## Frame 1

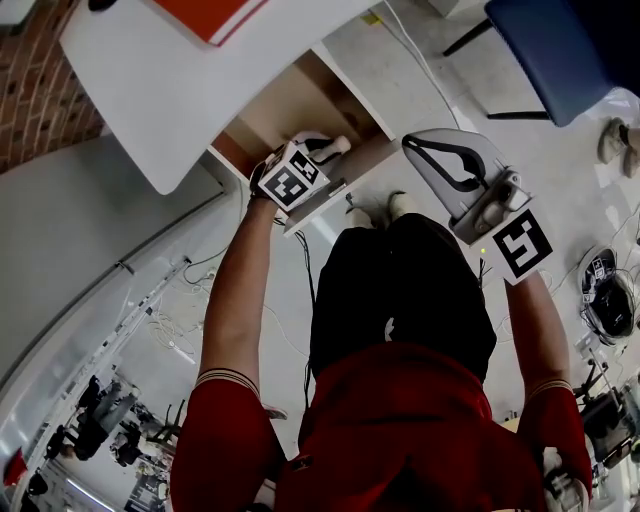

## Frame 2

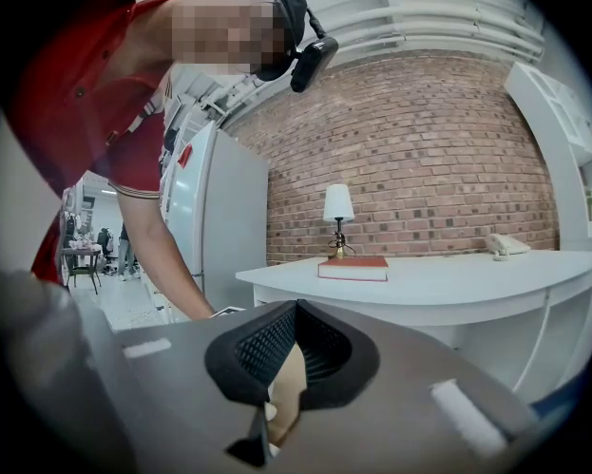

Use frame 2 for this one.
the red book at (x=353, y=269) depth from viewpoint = 0.323 m
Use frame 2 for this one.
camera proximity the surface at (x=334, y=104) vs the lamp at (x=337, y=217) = the lamp at (x=337, y=217)
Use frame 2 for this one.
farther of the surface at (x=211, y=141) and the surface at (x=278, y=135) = the surface at (x=278, y=135)
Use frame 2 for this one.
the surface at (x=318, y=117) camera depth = 0.958 m
